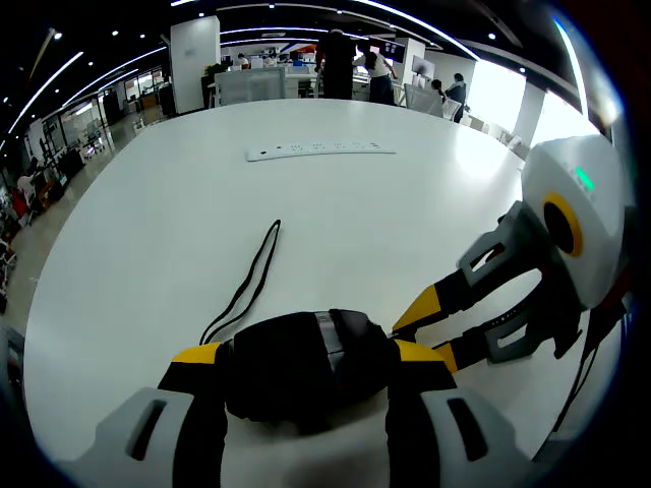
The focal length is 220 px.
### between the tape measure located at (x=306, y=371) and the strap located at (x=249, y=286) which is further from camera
The strap

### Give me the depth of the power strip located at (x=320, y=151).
35.8 centimeters

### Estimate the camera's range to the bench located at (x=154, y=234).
20.8 centimeters

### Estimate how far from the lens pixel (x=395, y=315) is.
16.7 centimeters

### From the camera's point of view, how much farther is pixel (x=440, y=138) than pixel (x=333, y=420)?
45.3 centimeters

